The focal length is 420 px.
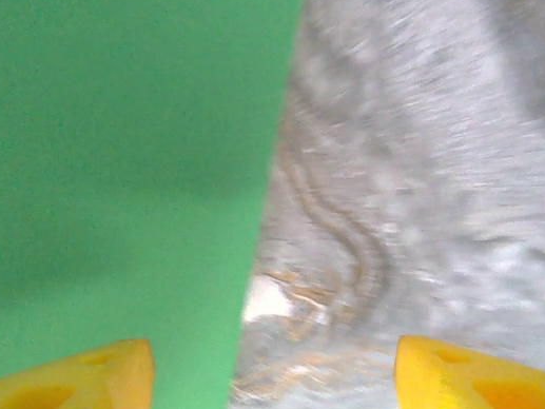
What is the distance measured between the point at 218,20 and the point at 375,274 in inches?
4.28

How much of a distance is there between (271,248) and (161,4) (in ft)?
0.259

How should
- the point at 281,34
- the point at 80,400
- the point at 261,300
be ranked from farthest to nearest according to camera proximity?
the point at 261,300 → the point at 281,34 → the point at 80,400

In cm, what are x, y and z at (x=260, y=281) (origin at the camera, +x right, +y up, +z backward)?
(-0.4, -2.6, -14.0)

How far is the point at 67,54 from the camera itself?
98 mm

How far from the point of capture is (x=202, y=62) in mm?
113

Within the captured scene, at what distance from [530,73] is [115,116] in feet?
0.555

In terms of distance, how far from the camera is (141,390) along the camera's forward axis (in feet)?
0.282

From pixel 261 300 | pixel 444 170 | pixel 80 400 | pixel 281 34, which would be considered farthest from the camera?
pixel 444 170

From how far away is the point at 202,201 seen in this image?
4.87 inches

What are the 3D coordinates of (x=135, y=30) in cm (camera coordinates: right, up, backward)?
(-3.5, 4.4, -10.4)

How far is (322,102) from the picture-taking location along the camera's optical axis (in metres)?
0.134

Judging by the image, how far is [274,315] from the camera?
147 millimetres

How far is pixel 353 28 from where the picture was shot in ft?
0.433

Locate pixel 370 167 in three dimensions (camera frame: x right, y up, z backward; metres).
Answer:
(0.035, 0.013, -0.149)

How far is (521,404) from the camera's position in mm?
71

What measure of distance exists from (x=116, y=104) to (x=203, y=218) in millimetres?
41

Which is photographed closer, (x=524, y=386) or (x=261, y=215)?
(x=524, y=386)

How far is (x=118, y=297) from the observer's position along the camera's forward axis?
0.119 metres

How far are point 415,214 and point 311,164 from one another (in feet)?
0.180

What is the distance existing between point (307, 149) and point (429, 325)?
0.354ft

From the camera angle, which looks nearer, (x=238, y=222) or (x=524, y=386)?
(x=524, y=386)
